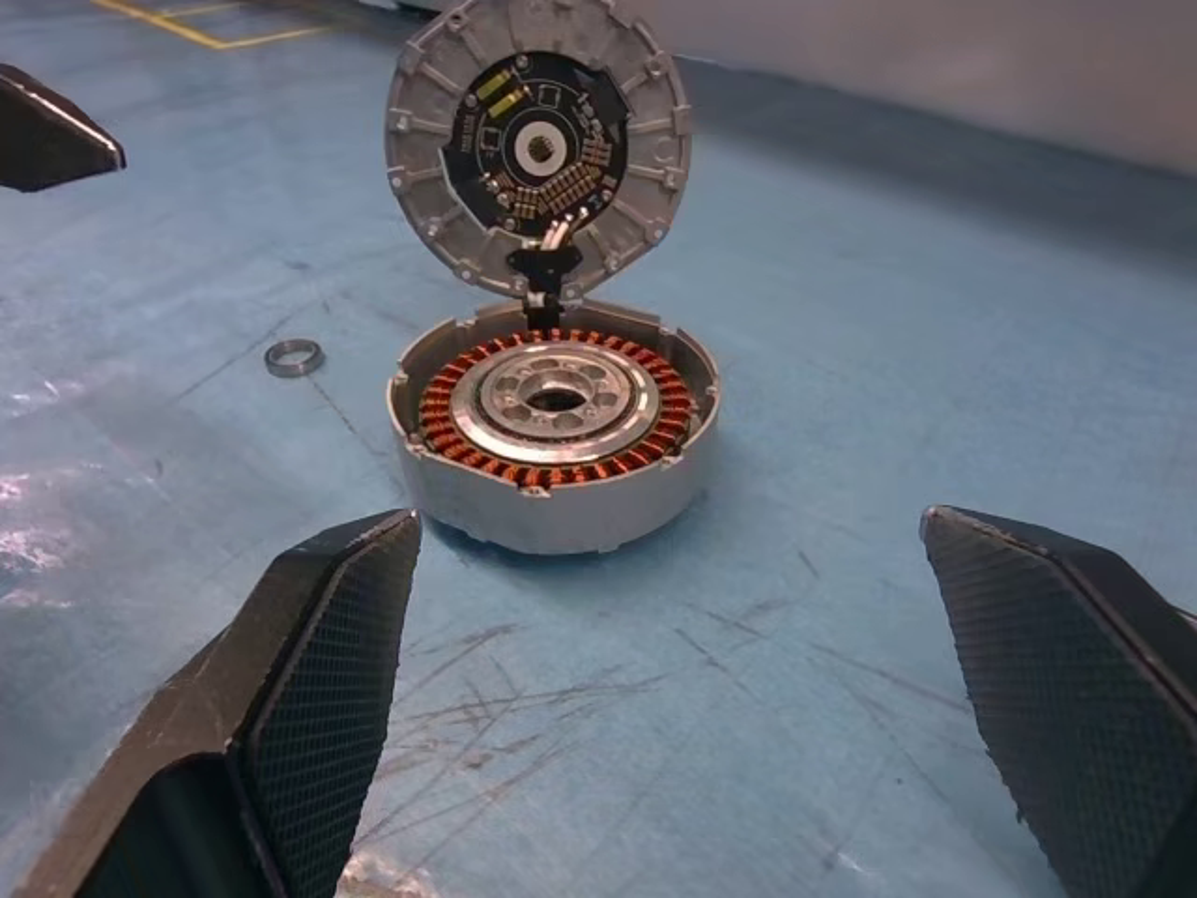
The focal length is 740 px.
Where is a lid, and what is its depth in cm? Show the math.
Location: (537, 116)
Edge pixels: (386, 149), (689, 149)
Span in the image = 689 - 386 = 303 px
True span ~ 9.1 cm
Distance = focal length * true span / span in the image = 740 * 9.1 / 303 = 22.2 cm
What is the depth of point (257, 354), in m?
0.298
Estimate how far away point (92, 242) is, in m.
0.371
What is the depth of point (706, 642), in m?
0.192
